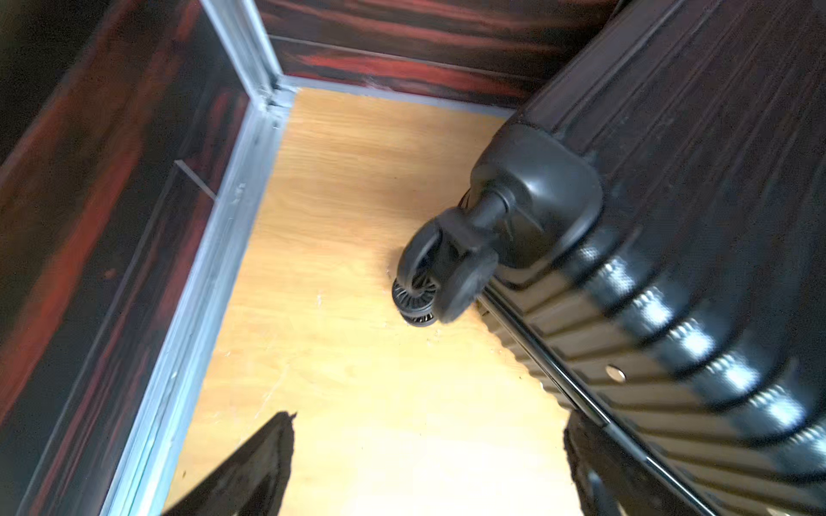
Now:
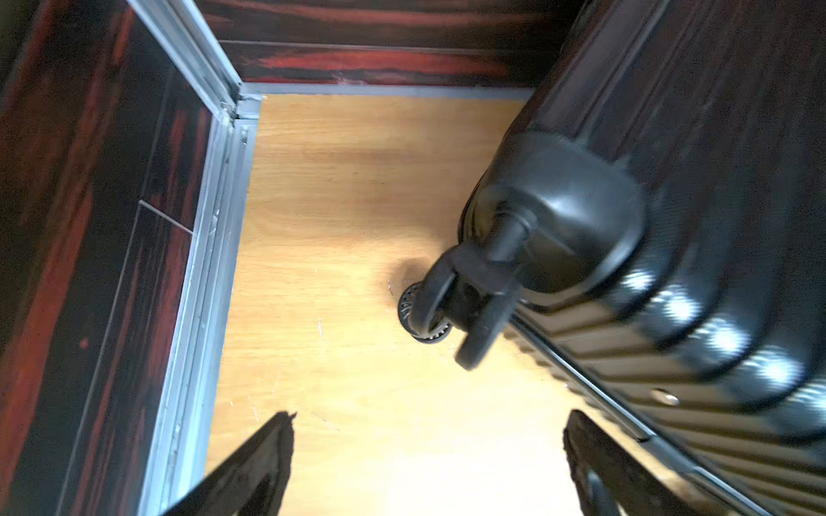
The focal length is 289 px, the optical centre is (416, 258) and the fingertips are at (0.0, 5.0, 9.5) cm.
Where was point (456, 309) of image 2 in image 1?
[440, 271]
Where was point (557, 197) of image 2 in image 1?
[533, 178]
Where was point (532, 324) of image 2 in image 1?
[508, 304]
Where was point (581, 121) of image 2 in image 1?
[560, 120]
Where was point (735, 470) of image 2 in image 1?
[678, 457]
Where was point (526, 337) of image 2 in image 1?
[503, 317]
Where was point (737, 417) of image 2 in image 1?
[671, 388]
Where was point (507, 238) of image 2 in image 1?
[489, 210]
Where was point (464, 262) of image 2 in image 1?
[448, 223]
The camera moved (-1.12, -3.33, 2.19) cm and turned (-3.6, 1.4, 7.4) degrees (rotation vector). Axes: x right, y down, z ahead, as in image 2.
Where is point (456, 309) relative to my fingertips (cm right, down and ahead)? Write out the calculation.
In image 1: (440, 271)
Lens distortion: small
With the camera's turn undone = (440, 271) rotated by (3.6, -1.4, -7.4) degrees = (433, 250)
Disparity in y = 250 − 309 = -59 px
Pixels from centre = 250 − 258 = -8 px
Depth = (focal length × move down − pixels from centre × move ahead) ÷ disparity = (289 × (-3.33) − (-8) × 2.19) ÷ (-59) = (-962.37 − (-17.52)) ÷ (-59) = -944.85 ÷ (-59) = 16.0 cm
Right of the camera = (x − centre x) × depth ÷ focal length = (456 − 416) × 16.0 ÷ 289 = 2.2 cm
Down from the camera = (y − centre y) × depth ÷ focal length = (309 − 258) × 16.0 ÷ 289 = 2.8 cm
Offset = (right, down, depth) − fingertips = (2.2, 2.8, 16.0) − (0.0, 5.0, 9.5) = (2.2, -2.2, 6.5) cm
Is that point where the fingertips would close? no
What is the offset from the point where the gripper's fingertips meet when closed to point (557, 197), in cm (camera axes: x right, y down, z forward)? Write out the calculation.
In image 1: (533, 178)
Lens distortion: small
With the camera's turn undone = (533, 178) rotated by (3.6, -1.4, -7.4) degrees = (515, 145)
Disparity in y = 145 − 197 = -52 px
Pixels from centre = 145 − 258 = -113 px
Depth = (focal length × move down − pixels from centre × move ahead) ÷ disparity = (289 × (-3.33) − (-113) × 2.19) ÷ (-52) = (-962.37 − (-247.47)) ÷ (-52) = -714.9 ÷ (-52) = 13.7 cm
Right of the camera ≈ 6.7 cm
Down from the camera ≈ -2.7 cm
Offset = (right, down, depth) − fingertips = (6.7, -2.7, 13.7) − (0.0, 5.0, 9.5) = (6.7, -7.7, 4.2) cm
Is that point where the fingertips would close? no
